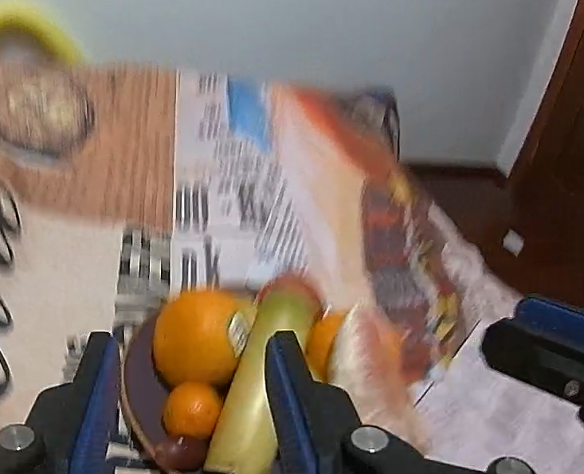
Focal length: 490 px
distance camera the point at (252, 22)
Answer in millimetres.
1292 millimetres.
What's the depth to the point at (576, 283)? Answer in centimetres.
The point at (576, 283) sits about 178.8 centimetres away.
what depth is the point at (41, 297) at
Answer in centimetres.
That's 30.5 centimetres.
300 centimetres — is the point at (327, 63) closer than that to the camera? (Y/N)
Y
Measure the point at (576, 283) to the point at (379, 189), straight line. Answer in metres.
Roughly 1.687 metres in a straight line.
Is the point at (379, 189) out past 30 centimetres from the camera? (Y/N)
Y
